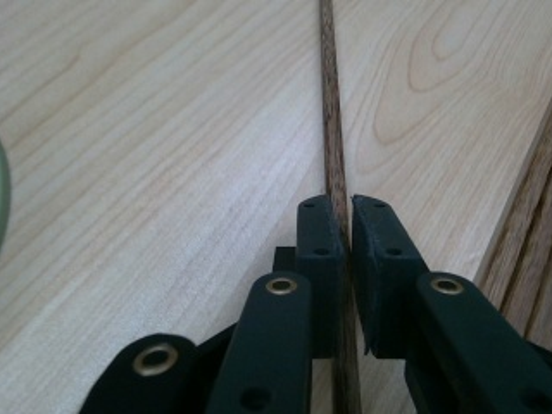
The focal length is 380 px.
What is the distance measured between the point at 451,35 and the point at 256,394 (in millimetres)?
167

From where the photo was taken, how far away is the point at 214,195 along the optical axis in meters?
0.13

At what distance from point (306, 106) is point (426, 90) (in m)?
0.05

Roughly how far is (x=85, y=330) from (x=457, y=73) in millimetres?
161

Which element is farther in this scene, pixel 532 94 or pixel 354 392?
pixel 532 94

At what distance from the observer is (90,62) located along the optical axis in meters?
0.16

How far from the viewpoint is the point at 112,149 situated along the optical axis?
5.51 inches

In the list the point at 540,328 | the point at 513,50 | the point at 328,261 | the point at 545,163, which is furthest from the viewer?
the point at 513,50

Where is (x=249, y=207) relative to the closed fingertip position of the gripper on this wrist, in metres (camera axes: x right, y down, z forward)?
(-0.027, -0.007, 0.012)

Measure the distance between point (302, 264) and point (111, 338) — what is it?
6.6 cm

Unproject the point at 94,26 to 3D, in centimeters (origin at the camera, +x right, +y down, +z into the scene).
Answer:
(-8.1, -8.1, 17.3)

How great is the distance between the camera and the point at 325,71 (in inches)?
5.96

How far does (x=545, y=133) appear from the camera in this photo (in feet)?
0.42

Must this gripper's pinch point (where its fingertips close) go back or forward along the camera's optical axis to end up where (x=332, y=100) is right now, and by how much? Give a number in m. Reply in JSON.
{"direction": "forward", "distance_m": 0.031}

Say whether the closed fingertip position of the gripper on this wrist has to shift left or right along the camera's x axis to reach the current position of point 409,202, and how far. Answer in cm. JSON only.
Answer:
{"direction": "right", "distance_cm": 2.6}

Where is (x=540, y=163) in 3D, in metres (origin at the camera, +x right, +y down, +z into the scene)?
(0.093, -0.015, 0.124)

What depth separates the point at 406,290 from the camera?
0.07m

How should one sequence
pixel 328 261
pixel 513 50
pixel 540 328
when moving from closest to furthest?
1. pixel 328 261
2. pixel 540 328
3. pixel 513 50

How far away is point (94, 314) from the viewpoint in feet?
0.37

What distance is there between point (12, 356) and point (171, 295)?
45 mm

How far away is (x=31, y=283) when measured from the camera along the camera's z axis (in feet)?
0.39

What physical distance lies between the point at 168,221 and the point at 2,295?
0.169ft

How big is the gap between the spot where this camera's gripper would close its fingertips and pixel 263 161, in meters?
0.04

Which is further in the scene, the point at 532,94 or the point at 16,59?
the point at 16,59

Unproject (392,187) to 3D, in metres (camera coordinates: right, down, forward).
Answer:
(0.040, -0.007, 0.125)

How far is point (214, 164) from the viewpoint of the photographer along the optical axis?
13.4cm
